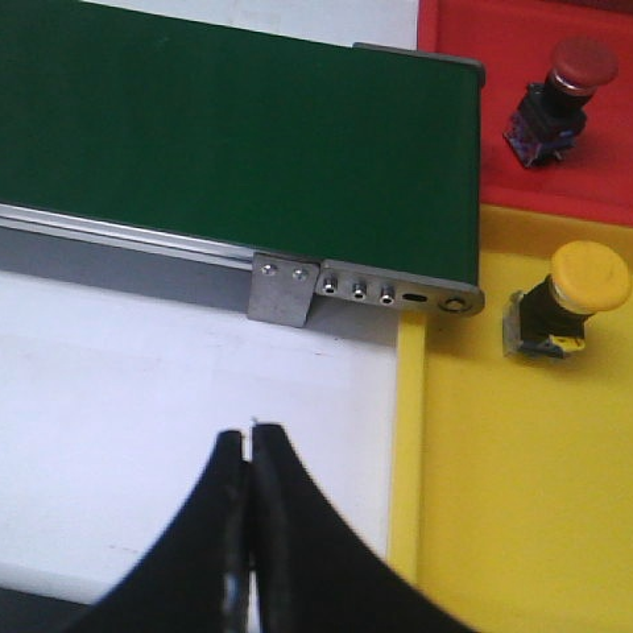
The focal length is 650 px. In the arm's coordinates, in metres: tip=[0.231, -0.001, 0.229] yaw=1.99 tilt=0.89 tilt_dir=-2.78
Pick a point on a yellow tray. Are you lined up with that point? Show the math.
Yellow tray: at (532, 517)
Going straight down, the gripper lands at: (233, 605)
Offset right in the picture ≈ 0.151 m
Offset up in the picture ≈ 0.038 m
Picture right, in the arm's axes = (cos(yaw), sin(yaw)) = (cos(1.99), sin(1.99)) = (-0.407, 0.913)
Picture up, in the arm's axes = (-sin(yaw), cos(yaw)) = (-0.913, -0.407)
Move = offset right · picture right + offset up · picture up = 0.151 · (-0.407, 0.913) + 0.038 · (-0.913, -0.407) = (-0.096, 0.122) m
New position = tip + move = (0.231, -0.001) + (-0.096, 0.122) = (0.135, 0.121) m
Length of the move = √((-0.096)² + 0.122²) = 0.155 m
Lined up (within 0.02 m)? 0.155 ≥ 0.02, so no
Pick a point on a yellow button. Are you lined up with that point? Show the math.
Yellow button: at (590, 276)
Going straight down, the gripper lands at: (233, 605)
Offset right in the picture ≈ 0.169 m
Offset up in the picture ≈ 0.134 m
Picture right, in the arm's axes = (cos(yaw), sin(yaw)) = (cos(1.99), sin(1.99)) = (-0.407, 0.913)
Picture up, in the arm's axes = (-sin(yaw), cos(yaw)) = (-0.913, -0.407)
Move = offset right · picture right + offset up · picture up = 0.169 · (-0.407, 0.913) + 0.134 · (-0.913, -0.407) = (-0.191, 0.100) m
New position = tip + move = (0.231, -0.001) + (-0.191, 0.100) = (0.040, 0.099) m
Length of the move = √((-0.191)² + 0.100²) = 0.216 m
Lined up (within 0.02 m)? 0.216 ≥ 0.02, so no
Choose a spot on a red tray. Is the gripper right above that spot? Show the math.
Red tray: at (613, 178)
Going straight down, the gripper lands at: (233, 605)
Offset right in the picture ≈ 0.255 m
Offset up in the picture ≈ 0.254 m
Picture right, in the arm's axes = (cos(yaw), sin(yaw)) = (cos(1.99), sin(1.99)) = (-0.407, 0.913)
Picture up, in the arm's axes = (-sin(yaw), cos(yaw)) = (-0.913, -0.407)
Move = offset right · picture right + offset up · picture up = 0.255 · (-0.407, 0.913) + 0.254 · (-0.913, -0.407) = (-0.336, 0.129) m
New position = tip + move = (0.231, -0.001) + (-0.336, 0.129) = (-0.105, 0.128) m
Length of the move = √((-0.336)² + 0.129²) = 0.360 m
Lined up (within 0.02 m)? 0.360 ≥ 0.02, so no
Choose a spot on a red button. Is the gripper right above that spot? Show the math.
Red button: at (584, 62)
Going straight down, the gripper lands at: (233, 605)
Offset right in the picture ≈ 0.202 m
Offset up in the picture ≈ 0.274 m
Picture right, in the arm's axes = (cos(yaw), sin(yaw)) = (cos(1.99), sin(1.99)) = (-0.407, 0.913)
Picture up, in the arm's axes = (-sin(yaw), cos(yaw)) = (-0.913, -0.407)
Move = offset right · picture right + offset up · picture up = 0.202 · (-0.407, 0.913) + 0.274 · (-0.913, -0.407) = (-0.332, 0.073) m
New position = tip + move = (0.231, -0.001) + (-0.332, 0.073) = (-0.101, 0.072) m
Length of the move = √((-0.332)² + 0.073²) = 0.340 m
Lined up (within 0.02 m)? 0.340 ≥ 0.02, so no
